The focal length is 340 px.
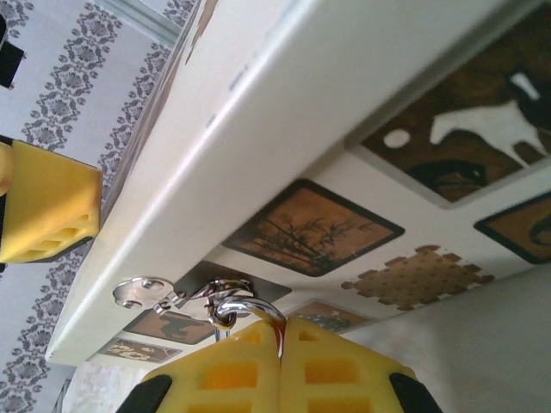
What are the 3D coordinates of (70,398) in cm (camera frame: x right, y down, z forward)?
(-33.0, 30.3, 53.7)

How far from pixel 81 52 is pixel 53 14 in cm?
7.6

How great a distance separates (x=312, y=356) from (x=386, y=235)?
1.18 inches

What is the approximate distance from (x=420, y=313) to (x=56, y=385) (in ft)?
2.532

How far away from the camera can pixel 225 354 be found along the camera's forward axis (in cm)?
7.1

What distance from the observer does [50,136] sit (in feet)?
2.078

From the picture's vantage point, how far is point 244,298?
87 mm

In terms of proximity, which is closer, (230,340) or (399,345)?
(230,340)

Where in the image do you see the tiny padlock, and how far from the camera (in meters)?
[234, 308], 0.087 meters

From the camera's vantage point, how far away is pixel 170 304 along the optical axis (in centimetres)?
9.7

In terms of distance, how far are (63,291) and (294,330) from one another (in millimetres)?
711

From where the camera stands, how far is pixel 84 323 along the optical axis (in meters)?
0.110

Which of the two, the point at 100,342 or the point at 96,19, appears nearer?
the point at 100,342

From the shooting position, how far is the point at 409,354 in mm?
100

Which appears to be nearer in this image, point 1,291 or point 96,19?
point 1,291

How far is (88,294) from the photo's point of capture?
95mm

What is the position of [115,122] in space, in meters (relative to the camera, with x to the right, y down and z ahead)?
(-0.327, -0.179, 0.689)

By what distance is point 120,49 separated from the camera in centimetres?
68.9

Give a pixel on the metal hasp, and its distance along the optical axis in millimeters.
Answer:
[142, 292], 87 millimeters
